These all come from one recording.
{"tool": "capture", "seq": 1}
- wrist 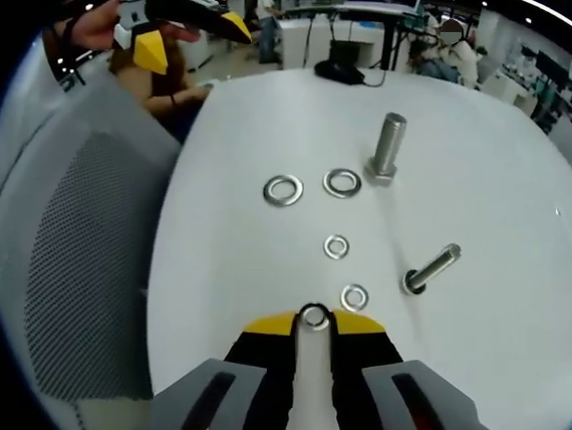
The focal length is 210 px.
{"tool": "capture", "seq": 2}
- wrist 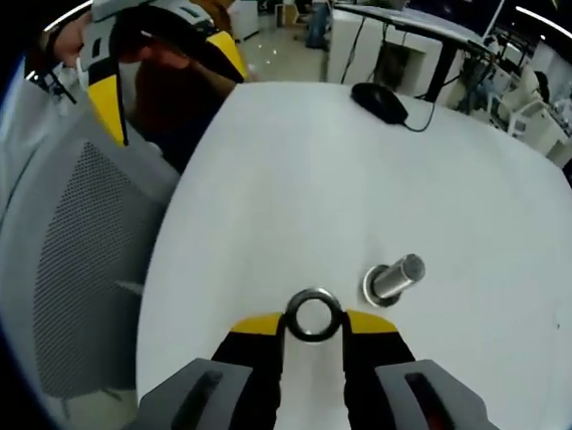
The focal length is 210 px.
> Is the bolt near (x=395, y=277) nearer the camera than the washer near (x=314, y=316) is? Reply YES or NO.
YES
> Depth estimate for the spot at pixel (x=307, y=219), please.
8.0 inches
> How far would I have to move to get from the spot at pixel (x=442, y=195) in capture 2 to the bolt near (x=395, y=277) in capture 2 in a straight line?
6.6 inches
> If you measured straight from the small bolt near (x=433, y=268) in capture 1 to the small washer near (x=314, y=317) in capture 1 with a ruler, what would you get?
3.2 inches
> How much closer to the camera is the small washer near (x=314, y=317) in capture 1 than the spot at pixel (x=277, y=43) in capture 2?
108.0 inches
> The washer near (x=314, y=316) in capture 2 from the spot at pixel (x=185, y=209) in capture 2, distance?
6.9 inches
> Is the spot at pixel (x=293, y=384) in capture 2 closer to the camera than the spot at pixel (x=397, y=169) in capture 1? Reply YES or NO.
YES
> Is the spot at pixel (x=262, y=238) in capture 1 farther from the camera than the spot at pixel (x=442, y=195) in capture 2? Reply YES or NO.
NO
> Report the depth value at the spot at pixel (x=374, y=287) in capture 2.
5.9 inches
